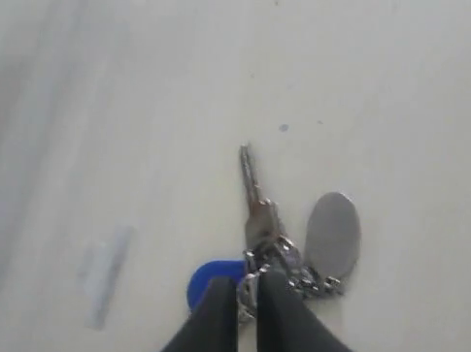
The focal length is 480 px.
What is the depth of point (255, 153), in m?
0.245
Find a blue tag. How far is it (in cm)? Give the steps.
Pixel: (231, 269)
Opposite edges: (186, 294), (243, 261)
Apparent size = sqrt((243 - 186)**2 + (294 - 261)**2) = 66 px
Actual size ~ 3.3 cm
Depth = focal length * actual size / apparent size = 480 * 3.3 / 66 = 24.0 cm
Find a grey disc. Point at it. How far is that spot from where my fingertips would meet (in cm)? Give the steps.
Where the fingertips would meet: pixel (243, 338), depth ~ 12.0 cm
Grey disc: pixel (332, 235), depth ~ 21.4 cm
Ahead = object depth - fingertip depth = 21.4 - 12.0 = 9.4 cm
Right of the fingertips ~ 4.1 cm
Down from the fingertips ~ -2.1 cm
Distance = sqrt(ahead**2 + right**2 + down**2) = sqrt(9.4**2 + 4.1**2 + (-2.1)**2) = 10.5 cm
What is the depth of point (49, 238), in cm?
28.6
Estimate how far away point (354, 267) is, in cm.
20.5
